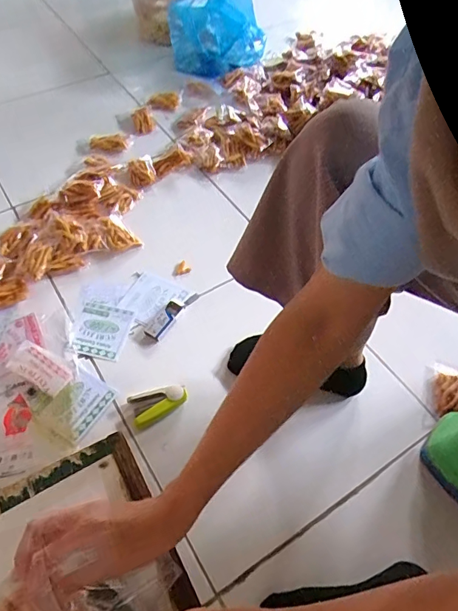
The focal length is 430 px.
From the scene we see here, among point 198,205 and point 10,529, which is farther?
point 198,205

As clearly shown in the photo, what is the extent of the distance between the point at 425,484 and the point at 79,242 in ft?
2.237

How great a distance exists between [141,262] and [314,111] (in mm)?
574

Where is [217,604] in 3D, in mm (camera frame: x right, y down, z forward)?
(-15, 357, 513)

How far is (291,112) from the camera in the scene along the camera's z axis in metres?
1.028

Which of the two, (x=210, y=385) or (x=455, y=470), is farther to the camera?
(x=210, y=385)

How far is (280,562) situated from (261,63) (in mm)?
1210

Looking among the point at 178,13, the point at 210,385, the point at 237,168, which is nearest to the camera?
the point at 210,385

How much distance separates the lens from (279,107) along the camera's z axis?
1.055m

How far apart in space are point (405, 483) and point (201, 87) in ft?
3.414

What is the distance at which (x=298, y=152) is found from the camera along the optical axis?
0.427 meters

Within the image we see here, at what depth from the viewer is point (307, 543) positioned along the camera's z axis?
548 millimetres

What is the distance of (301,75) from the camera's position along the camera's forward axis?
1121 mm

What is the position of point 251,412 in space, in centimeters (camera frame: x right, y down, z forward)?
(1.9, 9.3, 37.4)

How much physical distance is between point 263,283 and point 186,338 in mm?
207

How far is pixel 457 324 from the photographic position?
2.316ft

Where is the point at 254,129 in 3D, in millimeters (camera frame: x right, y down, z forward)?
(57, -408, 1012)

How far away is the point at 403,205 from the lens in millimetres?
260

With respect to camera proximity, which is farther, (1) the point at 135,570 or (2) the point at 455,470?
(2) the point at 455,470

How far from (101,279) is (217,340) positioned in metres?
0.245

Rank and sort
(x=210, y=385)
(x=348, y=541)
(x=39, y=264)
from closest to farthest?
(x=348, y=541) < (x=210, y=385) < (x=39, y=264)

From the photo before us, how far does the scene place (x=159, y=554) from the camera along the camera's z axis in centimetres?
35.5

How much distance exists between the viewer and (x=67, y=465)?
439 millimetres
